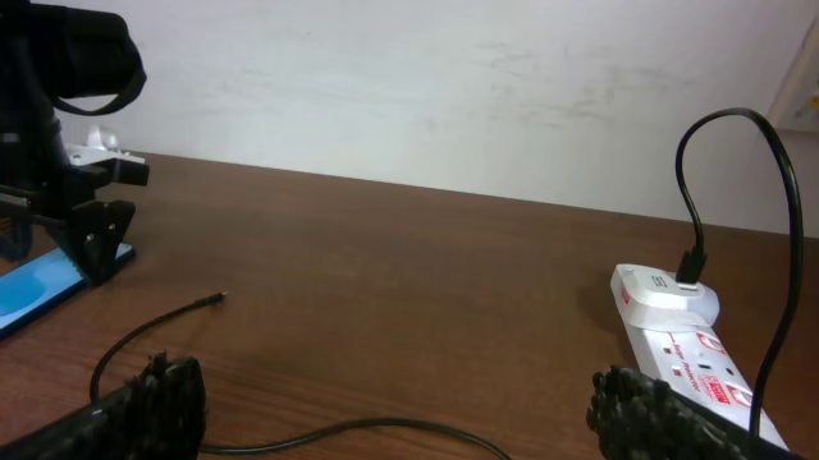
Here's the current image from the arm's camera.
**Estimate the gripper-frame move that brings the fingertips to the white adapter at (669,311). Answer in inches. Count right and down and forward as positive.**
(+8.1, +4.8, +7.7)

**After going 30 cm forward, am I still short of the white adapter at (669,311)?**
no

